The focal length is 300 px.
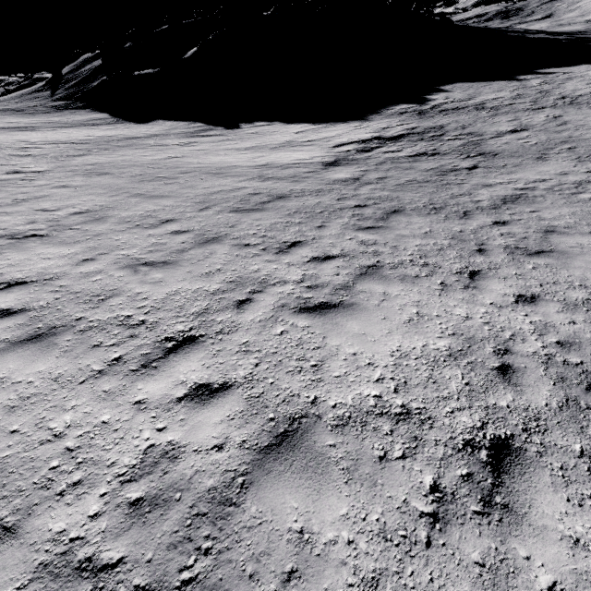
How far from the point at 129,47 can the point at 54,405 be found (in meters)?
80.9

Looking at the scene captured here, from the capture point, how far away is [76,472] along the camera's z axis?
2822mm

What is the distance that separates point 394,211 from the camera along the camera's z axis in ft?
31.5

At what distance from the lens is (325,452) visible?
3.04 m

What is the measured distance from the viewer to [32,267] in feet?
21.0

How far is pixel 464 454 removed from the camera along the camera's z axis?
308cm

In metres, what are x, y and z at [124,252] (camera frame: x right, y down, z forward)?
(-4.11, -1.03, 7.09)

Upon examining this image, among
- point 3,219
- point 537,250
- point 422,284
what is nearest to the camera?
point 422,284

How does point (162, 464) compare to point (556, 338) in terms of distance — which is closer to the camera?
point (162, 464)

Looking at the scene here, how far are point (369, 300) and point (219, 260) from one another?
3.52 metres

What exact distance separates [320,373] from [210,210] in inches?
303

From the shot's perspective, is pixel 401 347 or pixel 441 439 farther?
pixel 401 347

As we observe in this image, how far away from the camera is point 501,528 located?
8.41 feet

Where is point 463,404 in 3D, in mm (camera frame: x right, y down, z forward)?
(2037, 1319, 3592)

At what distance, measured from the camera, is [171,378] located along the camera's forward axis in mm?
3828

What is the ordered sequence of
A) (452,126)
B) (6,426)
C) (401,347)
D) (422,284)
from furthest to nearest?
(452,126)
(422,284)
(401,347)
(6,426)

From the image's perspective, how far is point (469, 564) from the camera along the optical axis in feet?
7.73

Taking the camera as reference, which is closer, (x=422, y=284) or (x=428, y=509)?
(x=428, y=509)

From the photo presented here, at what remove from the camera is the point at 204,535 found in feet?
8.04

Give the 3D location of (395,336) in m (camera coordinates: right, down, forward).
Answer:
(1.56, 0.64, 4.61)

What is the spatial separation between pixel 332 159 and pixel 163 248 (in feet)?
41.3

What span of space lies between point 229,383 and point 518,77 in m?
47.1

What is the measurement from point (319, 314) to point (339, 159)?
14.2m
